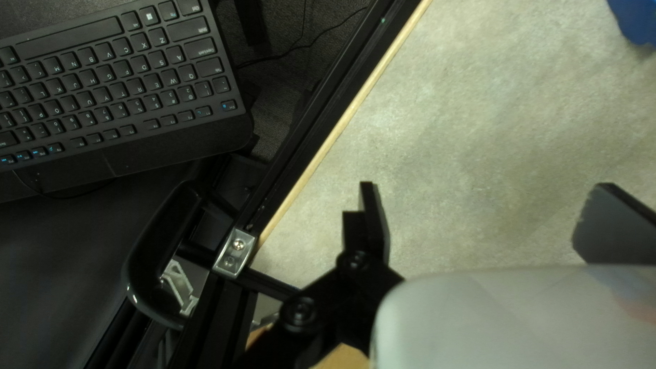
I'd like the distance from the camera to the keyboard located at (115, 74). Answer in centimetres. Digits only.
37.0

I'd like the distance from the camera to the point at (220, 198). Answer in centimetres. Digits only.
41.6

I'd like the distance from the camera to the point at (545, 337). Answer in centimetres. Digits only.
6.6

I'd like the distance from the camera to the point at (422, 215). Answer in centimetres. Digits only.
26.9

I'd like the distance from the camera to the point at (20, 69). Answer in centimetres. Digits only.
36.5

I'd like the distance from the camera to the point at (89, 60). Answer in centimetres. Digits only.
36.4

